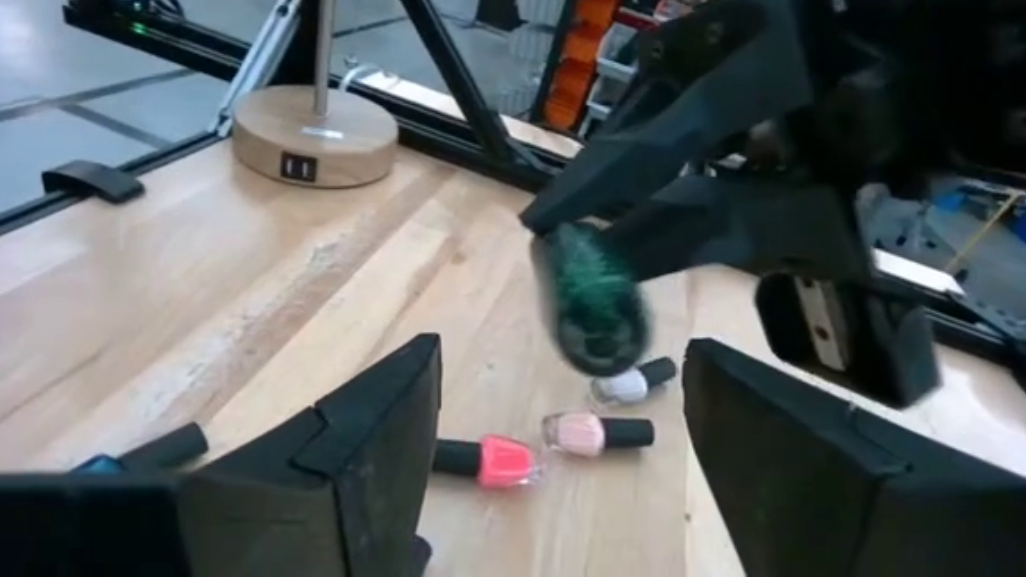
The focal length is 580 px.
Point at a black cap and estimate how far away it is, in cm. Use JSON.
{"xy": [628, 431], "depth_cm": 31.9}
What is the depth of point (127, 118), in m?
2.16
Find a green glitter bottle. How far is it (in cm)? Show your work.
Pixel: (596, 315)
Edge pixels: (547, 320), (632, 278)
Apparent span = √((632 - 547)² + (320 - 278)²) = 95 px
Real span ≈ 1.9 cm
Depth = focal length · real span / apparent span = 580 · 1.9 / 95 = 11.6 cm
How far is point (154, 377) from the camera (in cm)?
28.4
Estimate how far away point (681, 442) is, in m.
0.34
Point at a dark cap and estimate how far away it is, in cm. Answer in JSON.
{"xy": [660, 370], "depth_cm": 36.7}
